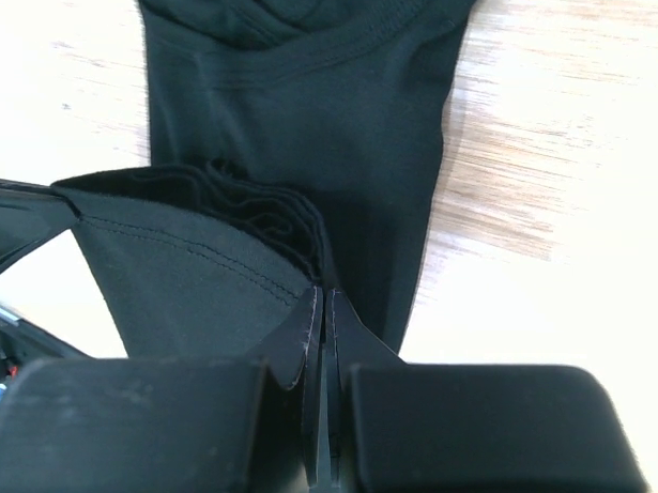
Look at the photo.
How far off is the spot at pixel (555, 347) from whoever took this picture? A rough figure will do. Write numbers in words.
Eighteen centimetres.
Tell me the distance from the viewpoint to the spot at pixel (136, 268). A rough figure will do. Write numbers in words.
Twenty centimetres.
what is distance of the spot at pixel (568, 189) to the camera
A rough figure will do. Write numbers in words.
Sixteen centimetres.
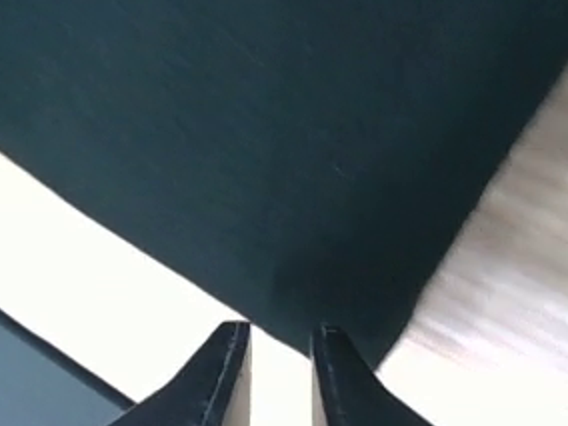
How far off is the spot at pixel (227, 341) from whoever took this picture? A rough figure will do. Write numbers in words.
Twelve centimetres.
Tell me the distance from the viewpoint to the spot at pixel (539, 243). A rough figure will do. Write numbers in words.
Sixteen centimetres.
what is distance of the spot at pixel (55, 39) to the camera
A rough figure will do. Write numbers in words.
Twenty centimetres.
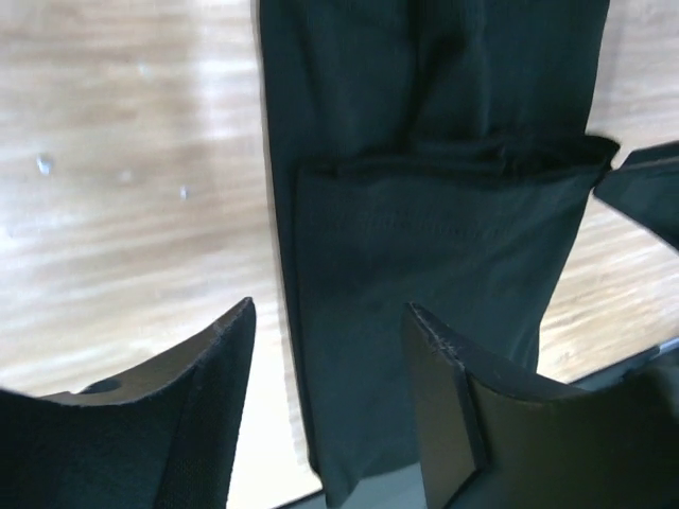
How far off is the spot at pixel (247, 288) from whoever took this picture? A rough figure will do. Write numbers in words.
Nineteen centimetres.
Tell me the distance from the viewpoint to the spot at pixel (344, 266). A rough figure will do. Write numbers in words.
Eighteen centimetres.
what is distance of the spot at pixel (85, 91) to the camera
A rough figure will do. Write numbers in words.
Fourteen centimetres.
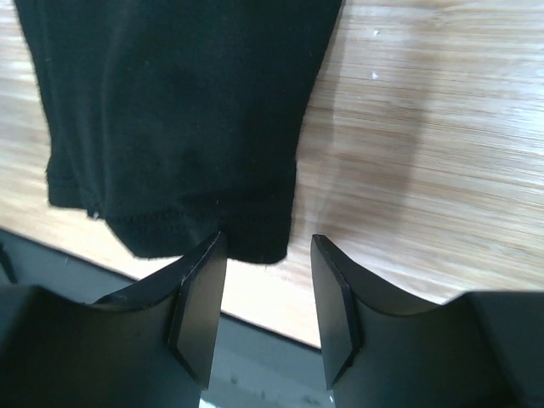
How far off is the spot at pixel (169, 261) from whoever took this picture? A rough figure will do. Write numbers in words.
Twenty-one centimetres.
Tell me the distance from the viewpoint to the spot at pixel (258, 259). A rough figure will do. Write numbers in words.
Sixteen centimetres.
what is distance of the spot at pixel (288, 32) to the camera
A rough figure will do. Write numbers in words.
Eleven centimetres.
